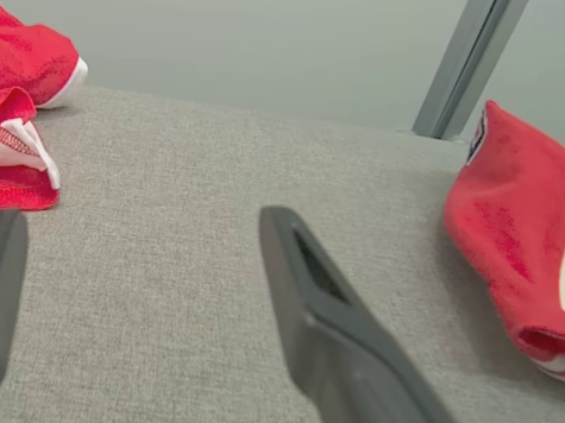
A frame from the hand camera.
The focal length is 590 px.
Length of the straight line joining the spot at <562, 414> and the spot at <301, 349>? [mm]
~197mm
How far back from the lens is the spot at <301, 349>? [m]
~0.085m
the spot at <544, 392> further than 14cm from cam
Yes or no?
yes
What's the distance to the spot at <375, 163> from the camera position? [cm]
~38.7cm
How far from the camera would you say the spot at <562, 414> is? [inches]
~9.7in
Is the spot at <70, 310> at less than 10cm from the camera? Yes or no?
no
